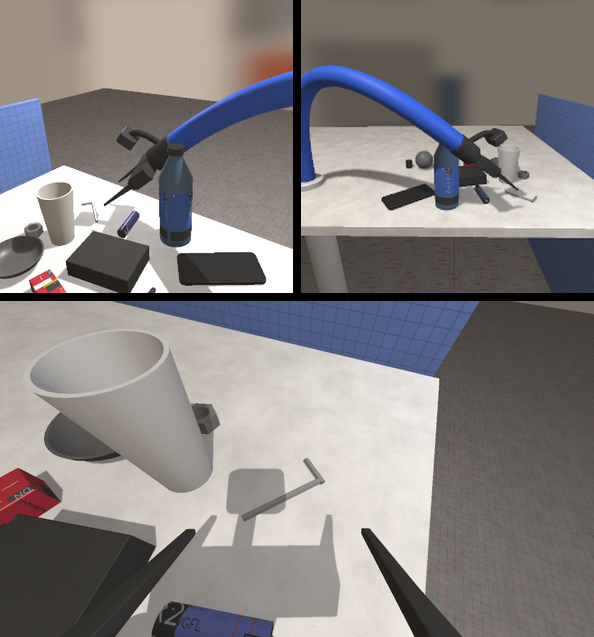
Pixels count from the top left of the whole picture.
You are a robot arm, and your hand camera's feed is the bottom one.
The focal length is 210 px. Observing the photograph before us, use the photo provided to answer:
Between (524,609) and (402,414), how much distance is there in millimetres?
1204

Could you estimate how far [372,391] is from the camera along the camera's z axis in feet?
0.95

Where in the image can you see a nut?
(208, 421)

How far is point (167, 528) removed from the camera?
17.7cm

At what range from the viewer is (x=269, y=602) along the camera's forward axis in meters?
0.15

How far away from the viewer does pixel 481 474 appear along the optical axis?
4.069 ft

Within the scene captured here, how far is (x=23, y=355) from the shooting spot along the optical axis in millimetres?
320

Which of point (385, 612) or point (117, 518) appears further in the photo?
point (117, 518)

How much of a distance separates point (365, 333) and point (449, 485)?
1157mm

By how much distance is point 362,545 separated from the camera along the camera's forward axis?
0.17 meters

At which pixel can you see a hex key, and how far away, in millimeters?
(290, 494), 191 millimeters

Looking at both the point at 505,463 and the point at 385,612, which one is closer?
the point at 385,612

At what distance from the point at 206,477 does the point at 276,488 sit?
6.8cm

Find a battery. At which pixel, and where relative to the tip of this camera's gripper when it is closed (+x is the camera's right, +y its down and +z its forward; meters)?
(206, 623), offset (-0.044, 0.058, 0.007)

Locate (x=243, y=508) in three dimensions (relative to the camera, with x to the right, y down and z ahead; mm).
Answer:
(-49, 36, 188)

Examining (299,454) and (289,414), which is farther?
(289,414)

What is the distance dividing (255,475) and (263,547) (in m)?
0.07

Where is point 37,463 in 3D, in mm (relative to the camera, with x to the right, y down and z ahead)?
(-263, -5, 210)

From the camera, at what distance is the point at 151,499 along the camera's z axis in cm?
19.1

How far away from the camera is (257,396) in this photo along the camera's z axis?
10.91 inches

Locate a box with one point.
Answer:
[60, 572]

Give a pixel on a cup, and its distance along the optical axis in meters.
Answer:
(129, 408), 0.109 meters
